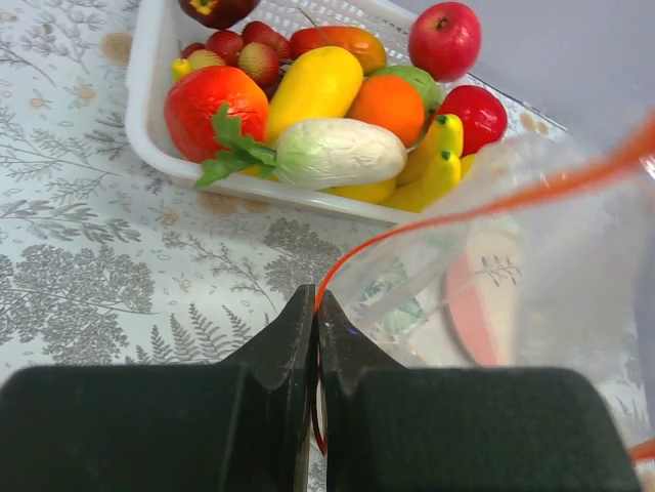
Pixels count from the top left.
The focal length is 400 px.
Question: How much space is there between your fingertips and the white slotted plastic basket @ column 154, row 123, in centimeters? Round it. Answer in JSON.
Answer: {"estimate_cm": 23}

